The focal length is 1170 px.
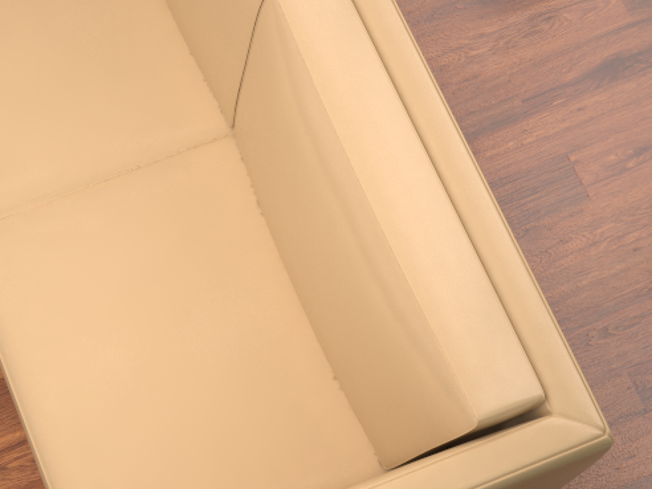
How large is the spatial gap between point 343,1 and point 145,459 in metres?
0.86

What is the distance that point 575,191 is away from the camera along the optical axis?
2.81 m

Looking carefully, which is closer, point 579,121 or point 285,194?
point 285,194

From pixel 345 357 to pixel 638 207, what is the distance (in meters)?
1.04

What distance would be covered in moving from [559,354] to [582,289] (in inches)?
36.6

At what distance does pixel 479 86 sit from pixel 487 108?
6 cm

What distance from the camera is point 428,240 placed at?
72.6 inches

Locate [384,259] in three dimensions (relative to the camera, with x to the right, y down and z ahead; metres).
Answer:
(0.09, 0.02, 1.84)

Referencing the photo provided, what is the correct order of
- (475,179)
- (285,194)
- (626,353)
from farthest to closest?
(626,353), (285,194), (475,179)

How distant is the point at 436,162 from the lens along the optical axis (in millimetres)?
1931

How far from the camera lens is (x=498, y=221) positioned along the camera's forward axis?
1.90 meters

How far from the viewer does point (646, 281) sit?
274 cm

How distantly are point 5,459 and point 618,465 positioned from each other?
1.34 meters

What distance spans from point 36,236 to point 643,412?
1.36 meters

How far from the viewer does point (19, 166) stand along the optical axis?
2.31 metres

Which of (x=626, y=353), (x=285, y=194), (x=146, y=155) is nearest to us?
(x=285, y=194)

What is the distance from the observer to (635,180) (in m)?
2.83

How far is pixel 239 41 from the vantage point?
2.17 meters

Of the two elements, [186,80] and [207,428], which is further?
[186,80]

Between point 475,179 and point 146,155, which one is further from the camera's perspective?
point 146,155

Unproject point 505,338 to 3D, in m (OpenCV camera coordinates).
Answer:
(0.27, 0.14, 1.80)

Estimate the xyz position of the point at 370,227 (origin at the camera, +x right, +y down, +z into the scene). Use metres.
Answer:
(0.07, -0.02, 1.86)

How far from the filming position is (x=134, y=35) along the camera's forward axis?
2.44m
